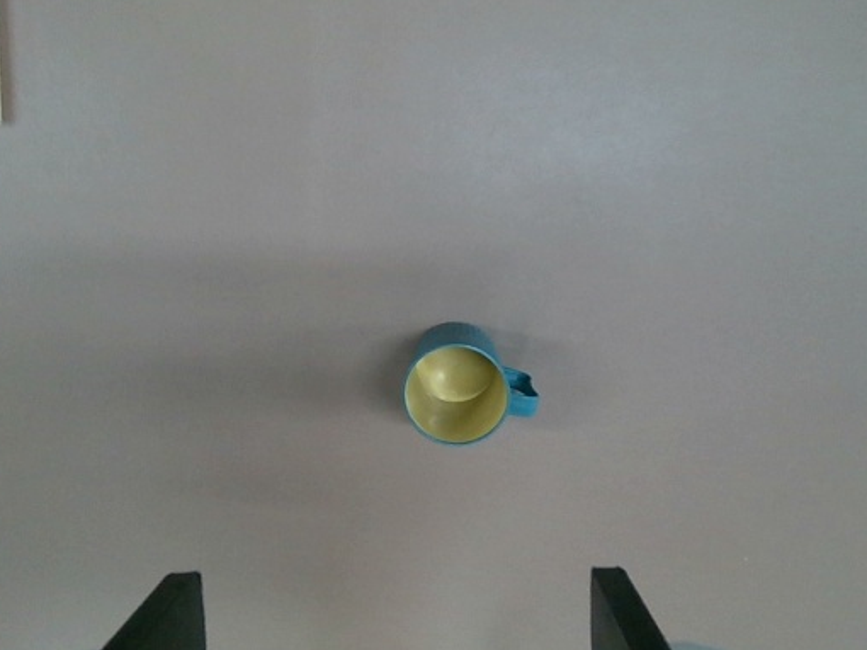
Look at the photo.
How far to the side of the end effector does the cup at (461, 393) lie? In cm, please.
right: 3.3 centimeters
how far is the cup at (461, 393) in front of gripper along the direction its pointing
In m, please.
roughly 0.425 meters
